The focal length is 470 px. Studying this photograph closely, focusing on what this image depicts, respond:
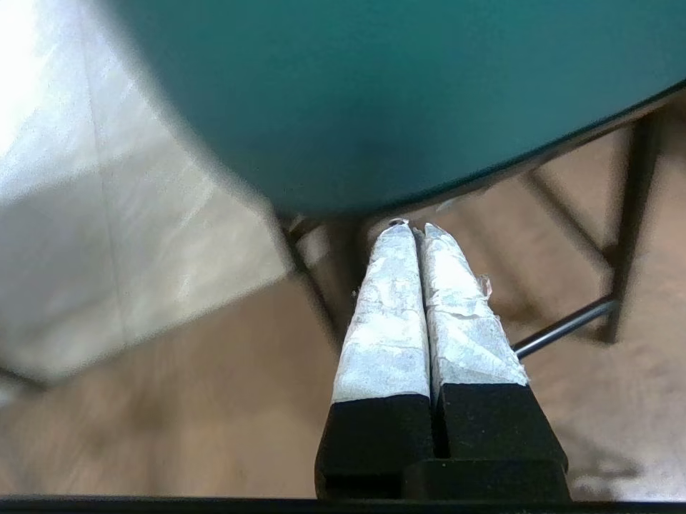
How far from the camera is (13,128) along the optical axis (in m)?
1.312

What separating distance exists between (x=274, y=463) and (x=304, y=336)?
20.9cm

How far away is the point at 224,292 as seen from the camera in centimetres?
89.5

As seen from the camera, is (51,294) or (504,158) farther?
(51,294)

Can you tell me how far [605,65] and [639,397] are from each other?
1.995 ft

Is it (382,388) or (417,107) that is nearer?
(382,388)

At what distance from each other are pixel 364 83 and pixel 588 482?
2.106 ft

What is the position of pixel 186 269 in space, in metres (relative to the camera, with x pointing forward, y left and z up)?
(0.942, 0.308, -0.026)

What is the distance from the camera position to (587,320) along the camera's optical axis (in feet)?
1.993

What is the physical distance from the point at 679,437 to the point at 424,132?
66.4 centimetres

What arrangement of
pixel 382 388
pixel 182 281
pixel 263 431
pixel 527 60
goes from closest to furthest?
1. pixel 382 388
2. pixel 527 60
3. pixel 263 431
4. pixel 182 281

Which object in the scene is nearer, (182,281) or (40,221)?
(182,281)

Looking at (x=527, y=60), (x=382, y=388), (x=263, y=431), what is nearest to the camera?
(x=382, y=388)

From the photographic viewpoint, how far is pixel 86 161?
3.884 ft

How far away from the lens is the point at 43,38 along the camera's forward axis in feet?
5.147

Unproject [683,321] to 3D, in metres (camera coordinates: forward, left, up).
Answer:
(0.707, -0.548, -0.104)

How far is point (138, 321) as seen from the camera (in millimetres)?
892

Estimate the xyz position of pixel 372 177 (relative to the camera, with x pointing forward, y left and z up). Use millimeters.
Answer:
(243, -16, 41)

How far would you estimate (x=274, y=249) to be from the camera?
930mm

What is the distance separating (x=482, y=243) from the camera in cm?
85.4

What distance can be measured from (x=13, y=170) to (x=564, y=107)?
53.46 inches

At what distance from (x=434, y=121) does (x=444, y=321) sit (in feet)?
0.543

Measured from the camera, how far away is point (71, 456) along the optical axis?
77.5 centimetres
